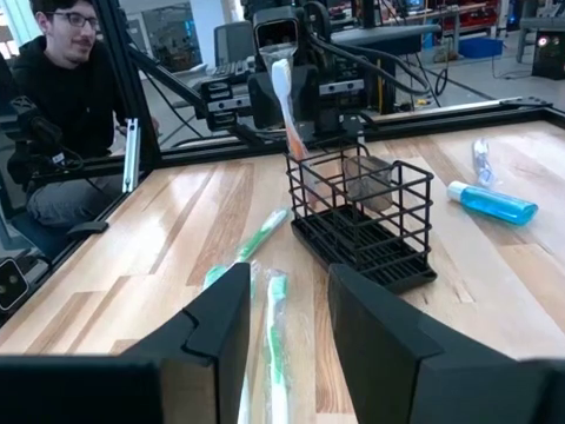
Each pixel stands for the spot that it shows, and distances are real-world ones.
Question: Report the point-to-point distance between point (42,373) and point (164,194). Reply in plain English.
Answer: About 628 millimetres apart.

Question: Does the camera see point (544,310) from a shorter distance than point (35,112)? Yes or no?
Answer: yes

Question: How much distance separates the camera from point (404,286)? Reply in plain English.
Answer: About 342 millimetres.

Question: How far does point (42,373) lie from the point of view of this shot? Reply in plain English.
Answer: It's 34 millimetres away.

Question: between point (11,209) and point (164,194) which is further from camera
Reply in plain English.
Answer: Farther: point (11,209)

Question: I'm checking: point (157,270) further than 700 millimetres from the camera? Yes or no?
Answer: no

